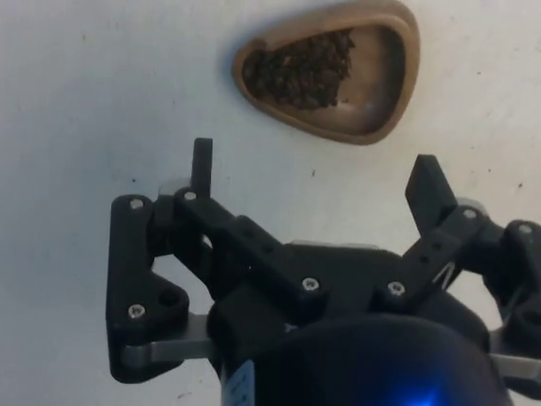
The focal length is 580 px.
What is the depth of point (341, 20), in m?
0.29
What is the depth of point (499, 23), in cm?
29.5
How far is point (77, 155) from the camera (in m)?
0.37
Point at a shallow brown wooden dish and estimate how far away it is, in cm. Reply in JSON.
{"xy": [375, 93], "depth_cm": 32.5}
